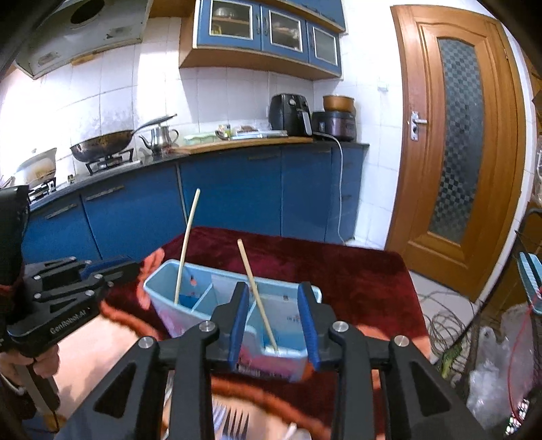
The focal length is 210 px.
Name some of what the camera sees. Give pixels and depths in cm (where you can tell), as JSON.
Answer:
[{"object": "fork", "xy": [234, 423]}, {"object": "light blue divided utensil holder", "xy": [159, 288], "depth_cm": 22.9}, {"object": "wooden door", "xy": [457, 152]}]

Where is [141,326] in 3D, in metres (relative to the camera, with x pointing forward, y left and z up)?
(0.262, 0.209, -0.146)

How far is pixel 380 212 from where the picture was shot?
1.369 meters

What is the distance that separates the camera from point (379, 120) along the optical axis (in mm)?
1119

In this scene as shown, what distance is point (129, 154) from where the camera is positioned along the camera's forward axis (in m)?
0.743

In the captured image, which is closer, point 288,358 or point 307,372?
point 288,358

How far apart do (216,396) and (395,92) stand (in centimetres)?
159.3

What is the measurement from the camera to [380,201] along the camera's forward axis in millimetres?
1346

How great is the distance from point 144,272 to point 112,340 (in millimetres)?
175

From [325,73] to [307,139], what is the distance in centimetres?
76.6

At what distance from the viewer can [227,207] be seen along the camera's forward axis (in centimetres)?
85.1

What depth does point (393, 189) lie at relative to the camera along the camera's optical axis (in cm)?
122.9

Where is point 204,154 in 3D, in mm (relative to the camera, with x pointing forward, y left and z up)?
(700, 247, 300)

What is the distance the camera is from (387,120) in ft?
3.516

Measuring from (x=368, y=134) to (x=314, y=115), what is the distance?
40.7 centimetres

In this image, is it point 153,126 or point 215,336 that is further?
point 153,126

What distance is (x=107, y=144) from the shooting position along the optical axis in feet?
1.845

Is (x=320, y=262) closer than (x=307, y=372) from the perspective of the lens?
No
